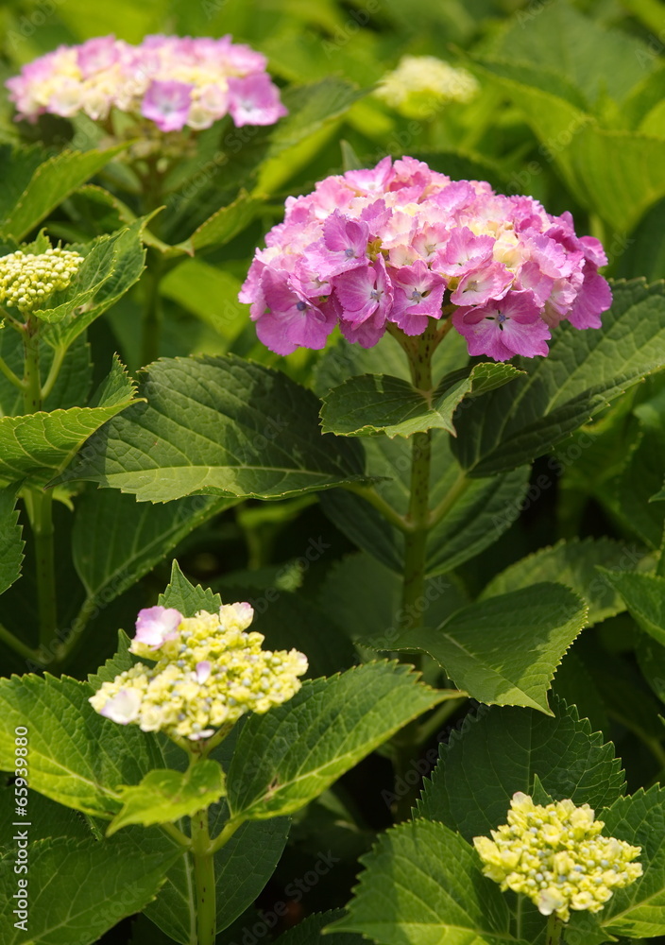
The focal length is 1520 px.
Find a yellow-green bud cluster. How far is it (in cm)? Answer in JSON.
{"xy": [201, 676], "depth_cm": 53.5}
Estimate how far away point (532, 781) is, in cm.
59.8
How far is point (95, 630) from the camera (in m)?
0.74
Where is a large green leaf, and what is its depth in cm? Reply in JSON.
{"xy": [219, 438], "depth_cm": 64.8}
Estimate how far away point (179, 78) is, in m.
0.80
